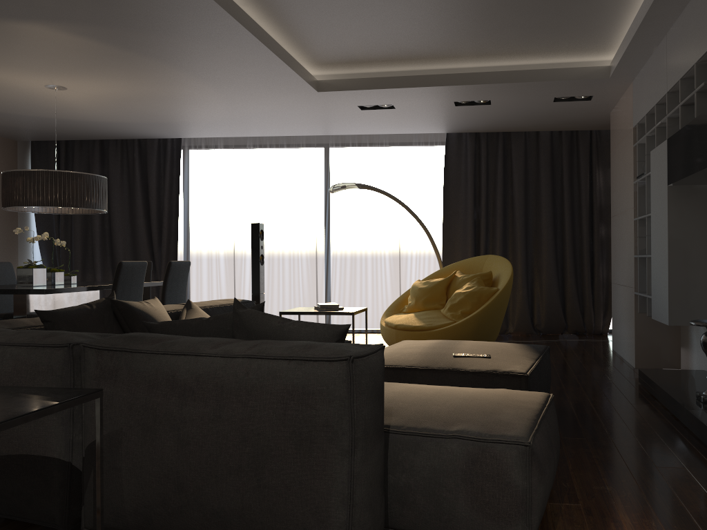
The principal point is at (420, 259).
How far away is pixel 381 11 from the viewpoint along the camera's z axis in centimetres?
422

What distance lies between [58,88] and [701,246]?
5443 millimetres

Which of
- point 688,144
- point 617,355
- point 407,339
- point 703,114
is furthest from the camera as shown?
point 617,355

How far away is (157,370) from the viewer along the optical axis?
6.56ft

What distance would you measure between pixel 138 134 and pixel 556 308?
5.53 m

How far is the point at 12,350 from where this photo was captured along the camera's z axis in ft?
7.27

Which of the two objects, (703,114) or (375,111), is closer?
(703,114)

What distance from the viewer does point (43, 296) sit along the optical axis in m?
5.09

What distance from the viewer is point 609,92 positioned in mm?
5622

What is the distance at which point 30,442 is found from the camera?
2136 mm

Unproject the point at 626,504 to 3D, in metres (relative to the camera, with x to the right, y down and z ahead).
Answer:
(0.81, 0.96, 2.37)

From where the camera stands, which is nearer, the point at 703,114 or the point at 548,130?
the point at 703,114

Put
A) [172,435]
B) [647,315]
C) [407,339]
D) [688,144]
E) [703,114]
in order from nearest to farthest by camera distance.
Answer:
1. [172,435]
2. [703,114]
3. [688,144]
4. [647,315]
5. [407,339]

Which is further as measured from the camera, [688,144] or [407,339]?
[407,339]

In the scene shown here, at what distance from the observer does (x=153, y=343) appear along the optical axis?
2.09 metres

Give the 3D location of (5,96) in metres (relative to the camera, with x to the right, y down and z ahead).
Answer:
(-3.84, -1.51, 5.63)

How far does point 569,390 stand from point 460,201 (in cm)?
359

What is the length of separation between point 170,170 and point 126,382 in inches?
254

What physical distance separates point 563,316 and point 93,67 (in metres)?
5.63

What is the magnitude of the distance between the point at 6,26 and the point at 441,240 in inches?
201

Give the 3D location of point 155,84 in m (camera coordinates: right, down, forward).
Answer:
(-2.31, -1.52, 5.29)

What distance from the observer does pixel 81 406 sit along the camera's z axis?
2158 millimetres

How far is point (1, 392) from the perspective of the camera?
1.86 metres
